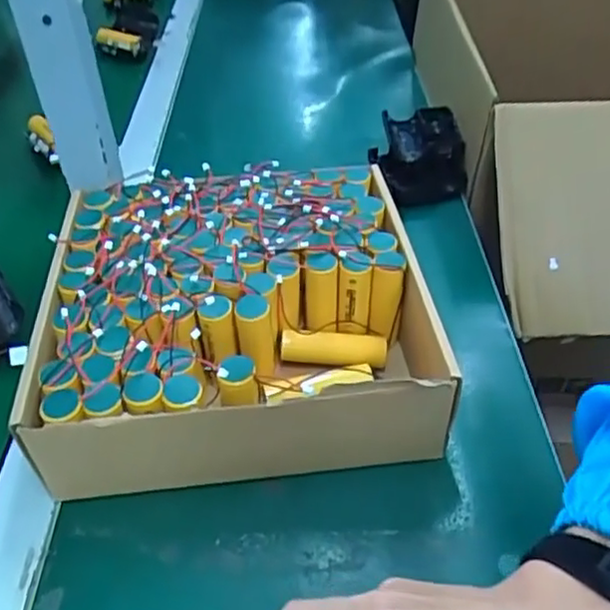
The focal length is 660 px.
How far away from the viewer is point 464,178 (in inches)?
24.61

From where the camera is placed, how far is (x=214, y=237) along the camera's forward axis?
18.07 inches

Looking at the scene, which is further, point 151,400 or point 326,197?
point 326,197

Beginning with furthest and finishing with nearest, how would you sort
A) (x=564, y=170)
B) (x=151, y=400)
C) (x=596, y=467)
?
1. (x=564, y=170)
2. (x=151, y=400)
3. (x=596, y=467)

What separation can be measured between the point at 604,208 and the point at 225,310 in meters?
0.363

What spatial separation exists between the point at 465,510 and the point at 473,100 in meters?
0.782

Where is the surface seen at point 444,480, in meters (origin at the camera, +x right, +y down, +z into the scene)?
(0.083, 0.105, 0.400)

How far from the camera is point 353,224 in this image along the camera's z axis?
460 mm

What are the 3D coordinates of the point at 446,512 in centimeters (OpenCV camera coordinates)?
(8.0, 11.9, 38.4)

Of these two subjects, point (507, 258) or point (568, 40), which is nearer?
point (507, 258)

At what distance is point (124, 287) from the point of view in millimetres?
412

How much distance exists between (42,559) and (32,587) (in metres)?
0.015

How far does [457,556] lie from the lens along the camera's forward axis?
1.198 ft

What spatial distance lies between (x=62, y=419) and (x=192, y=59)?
915mm

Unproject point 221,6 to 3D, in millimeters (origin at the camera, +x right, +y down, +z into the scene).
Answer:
(-136, -487, 1069)

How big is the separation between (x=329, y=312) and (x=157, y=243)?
12.6 centimetres

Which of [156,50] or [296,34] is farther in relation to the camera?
[296,34]

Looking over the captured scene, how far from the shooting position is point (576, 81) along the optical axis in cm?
115.7

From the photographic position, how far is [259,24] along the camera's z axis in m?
1.043

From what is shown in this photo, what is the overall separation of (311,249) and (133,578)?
0.224 meters

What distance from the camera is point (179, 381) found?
1.198ft

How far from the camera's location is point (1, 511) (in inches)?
15.29

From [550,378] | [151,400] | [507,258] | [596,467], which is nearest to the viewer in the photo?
[596,467]
